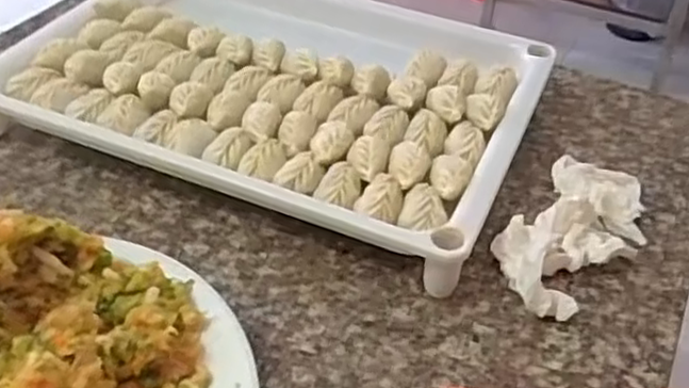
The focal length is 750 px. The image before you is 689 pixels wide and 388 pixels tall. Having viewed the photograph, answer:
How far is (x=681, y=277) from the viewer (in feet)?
1.568

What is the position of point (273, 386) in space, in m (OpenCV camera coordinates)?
(-0.038, 0.104, 0.411)

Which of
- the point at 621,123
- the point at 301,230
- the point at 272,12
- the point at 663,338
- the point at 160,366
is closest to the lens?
the point at 160,366

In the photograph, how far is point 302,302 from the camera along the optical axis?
1.496 ft

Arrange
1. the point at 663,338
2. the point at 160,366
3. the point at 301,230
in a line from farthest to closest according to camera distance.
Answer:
the point at 301,230, the point at 663,338, the point at 160,366

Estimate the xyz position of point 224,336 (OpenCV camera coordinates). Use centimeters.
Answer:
(-6.4, 7.5, 40.4)

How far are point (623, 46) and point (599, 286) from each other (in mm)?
1734

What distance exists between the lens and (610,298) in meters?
0.462

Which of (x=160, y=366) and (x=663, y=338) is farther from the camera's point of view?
(x=663, y=338)

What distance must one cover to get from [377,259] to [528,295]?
97 millimetres

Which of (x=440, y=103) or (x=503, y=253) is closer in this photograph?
(x=503, y=253)

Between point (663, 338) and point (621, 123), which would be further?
point (621, 123)

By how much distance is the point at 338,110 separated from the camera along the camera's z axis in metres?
0.528

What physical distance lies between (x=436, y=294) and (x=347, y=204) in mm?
77

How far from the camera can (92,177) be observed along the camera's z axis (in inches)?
20.93

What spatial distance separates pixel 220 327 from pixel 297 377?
5.0cm

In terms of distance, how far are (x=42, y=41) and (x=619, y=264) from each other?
443 millimetres

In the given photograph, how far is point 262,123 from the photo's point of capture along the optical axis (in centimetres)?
51.3

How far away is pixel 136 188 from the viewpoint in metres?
0.525

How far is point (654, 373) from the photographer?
0.423 m

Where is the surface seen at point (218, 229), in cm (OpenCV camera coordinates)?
(-8.2, 2.3, 49.8)

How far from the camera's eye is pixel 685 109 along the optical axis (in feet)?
1.996

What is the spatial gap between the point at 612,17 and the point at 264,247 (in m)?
1.555
